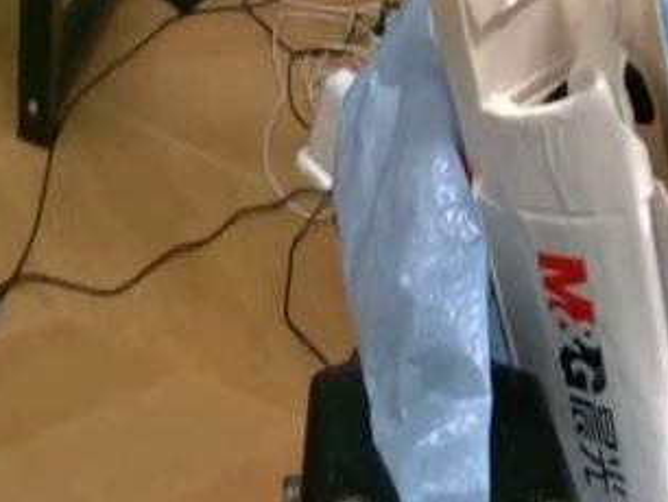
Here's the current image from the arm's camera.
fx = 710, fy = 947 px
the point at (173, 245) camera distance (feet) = 3.8
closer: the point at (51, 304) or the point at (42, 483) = point at (42, 483)
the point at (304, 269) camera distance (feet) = 4.1
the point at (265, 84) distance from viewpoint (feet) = 5.0
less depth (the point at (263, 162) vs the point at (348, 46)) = point at (263, 162)
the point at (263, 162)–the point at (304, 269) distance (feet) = 0.7
